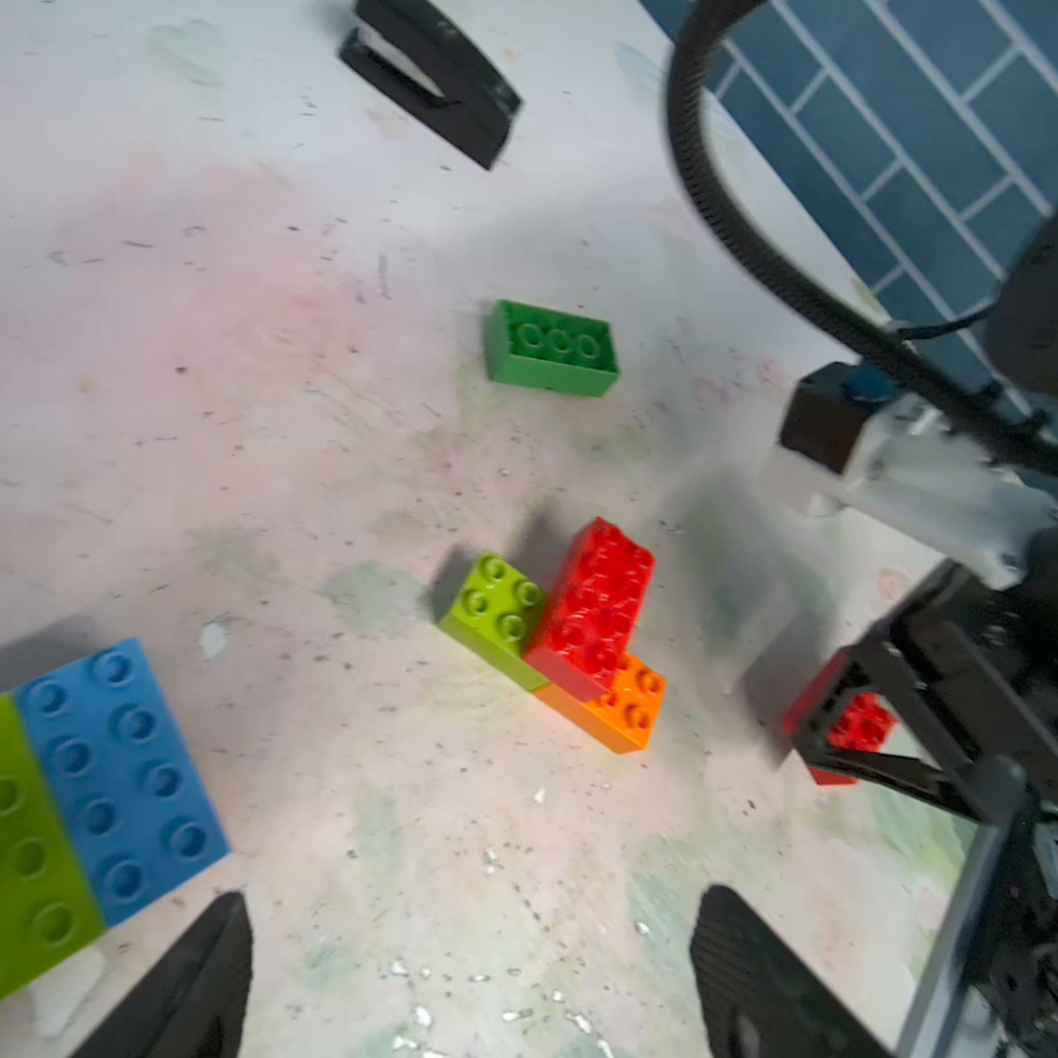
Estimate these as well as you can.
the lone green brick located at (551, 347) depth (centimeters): 29.9
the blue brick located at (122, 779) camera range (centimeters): 16.2
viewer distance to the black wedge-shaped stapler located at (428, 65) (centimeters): 31.9
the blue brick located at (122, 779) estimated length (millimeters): 62
